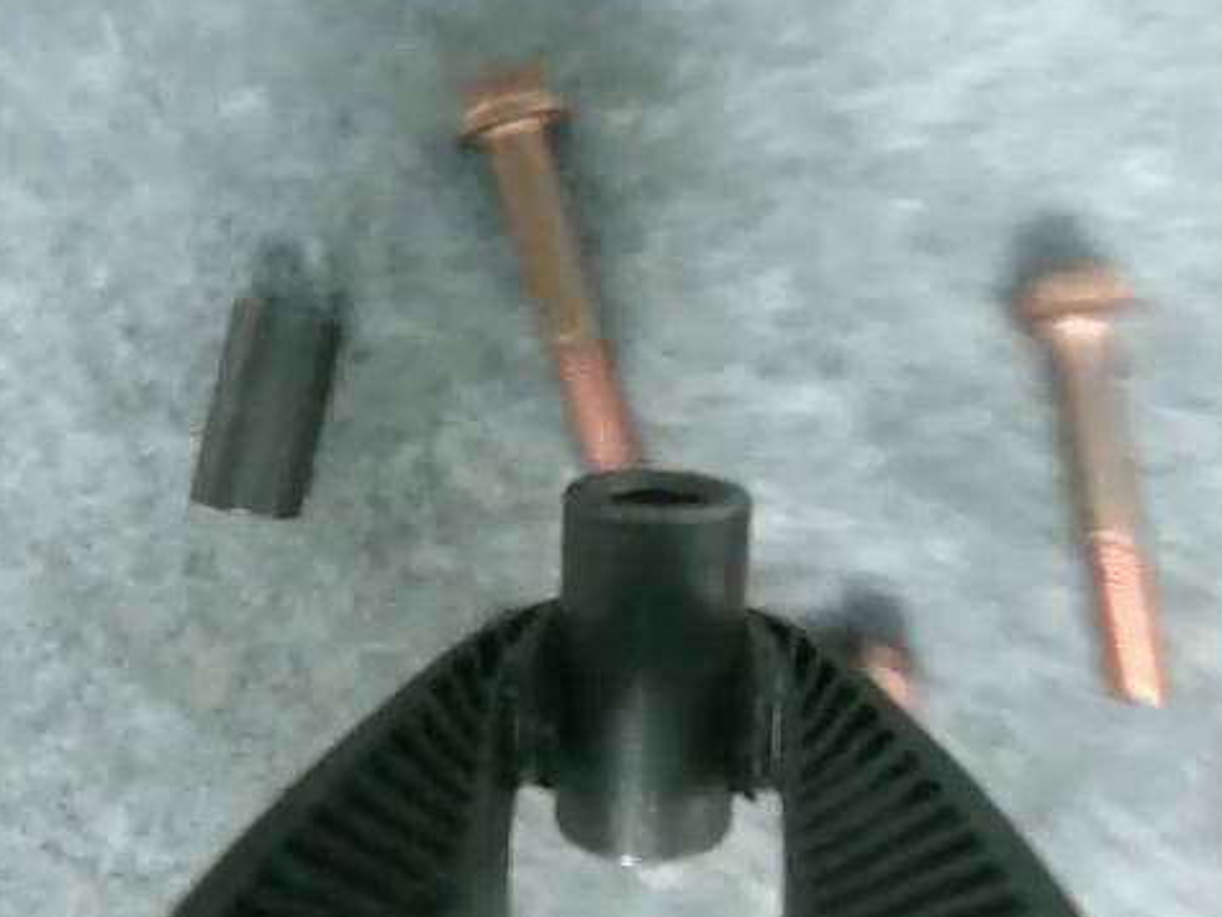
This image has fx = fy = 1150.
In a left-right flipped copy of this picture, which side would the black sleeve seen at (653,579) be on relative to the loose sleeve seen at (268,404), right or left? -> left
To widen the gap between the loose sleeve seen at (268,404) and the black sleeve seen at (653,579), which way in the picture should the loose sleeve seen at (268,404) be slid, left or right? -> left
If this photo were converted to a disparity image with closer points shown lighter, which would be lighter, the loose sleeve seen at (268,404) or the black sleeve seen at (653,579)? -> the black sleeve
